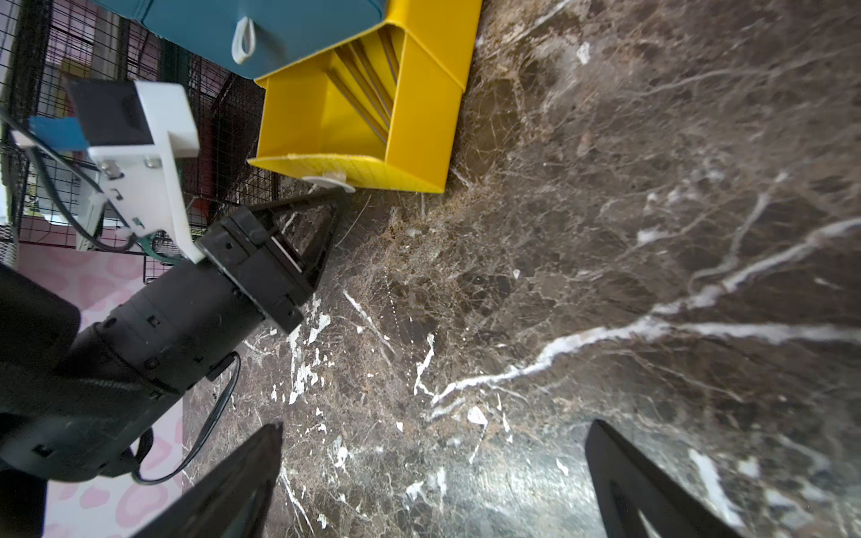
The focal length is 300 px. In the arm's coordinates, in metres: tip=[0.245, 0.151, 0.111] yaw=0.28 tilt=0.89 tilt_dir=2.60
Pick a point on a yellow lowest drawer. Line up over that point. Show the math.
Yellow lowest drawer: pixel (318, 139)
Where the gripper would land: (543, 386)
Offset right in the image ≈ -0.215 m
Offset up in the image ≈ 0.208 m
Image right, in the arm's axes = (cos(yaw), sin(yaw)) = (cos(0.28), sin(0.28)) = (0.961, 0.276)
Image up, in the arm's axes = (-sin(yaw), cos(yaw)) = (-0.276, 0.961)
Move = offset right × image right + offset up × image up = -0.215 × (0.961, 0.276) + 0.208 × (-0.276, 0.961) = (-0.264, 0.141) m
Goal = tip + move = (0.245, 0.151) + (-0.264, 0.141) = (-0.019, 0.292) m
Length of the move = √((-0.264)² + 0.141²) = 0.299 m
Already lined up (within 0.02 m)? 0.299 ≥ 0.02, so no
